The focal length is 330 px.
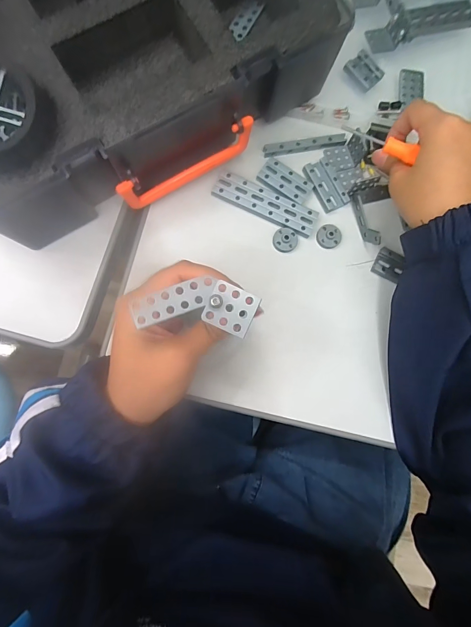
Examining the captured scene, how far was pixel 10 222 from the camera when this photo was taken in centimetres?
22.9

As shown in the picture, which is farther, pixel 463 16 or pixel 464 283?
pixel 463 16

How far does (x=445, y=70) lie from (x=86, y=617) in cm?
54.5

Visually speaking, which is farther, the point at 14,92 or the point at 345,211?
the point at 345,211

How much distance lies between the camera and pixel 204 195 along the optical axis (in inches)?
11.41

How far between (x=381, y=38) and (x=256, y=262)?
256 mm

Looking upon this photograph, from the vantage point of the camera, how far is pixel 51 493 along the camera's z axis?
0.675 ft

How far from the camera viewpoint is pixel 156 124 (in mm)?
222

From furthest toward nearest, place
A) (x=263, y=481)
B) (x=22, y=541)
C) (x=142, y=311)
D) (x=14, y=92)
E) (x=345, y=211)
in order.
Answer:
(x=263, y=481) > (x=345, y=211) > (x=22, y=541) > (x=14, y=92) > (x=142, y=311)

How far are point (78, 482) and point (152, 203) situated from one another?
0.219 meters

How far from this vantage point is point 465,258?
21.5 cm

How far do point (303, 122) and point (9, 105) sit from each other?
0.234 metres

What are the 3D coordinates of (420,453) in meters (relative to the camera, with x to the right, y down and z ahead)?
(0.148, 0.113, 0.263)

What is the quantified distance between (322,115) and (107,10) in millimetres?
191

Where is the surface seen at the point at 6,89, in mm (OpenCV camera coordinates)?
(-145, -142, 208)

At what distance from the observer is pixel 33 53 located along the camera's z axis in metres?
0.224

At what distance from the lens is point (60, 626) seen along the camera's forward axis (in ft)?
0.612

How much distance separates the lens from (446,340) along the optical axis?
22.4cm

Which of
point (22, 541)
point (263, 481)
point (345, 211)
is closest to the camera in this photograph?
point (22, 541)

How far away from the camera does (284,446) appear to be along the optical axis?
43.7cm

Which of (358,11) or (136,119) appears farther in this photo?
(358,11)

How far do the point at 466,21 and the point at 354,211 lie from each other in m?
0.231

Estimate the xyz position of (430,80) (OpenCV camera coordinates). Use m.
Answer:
(0.197, -0.236, 0.332)
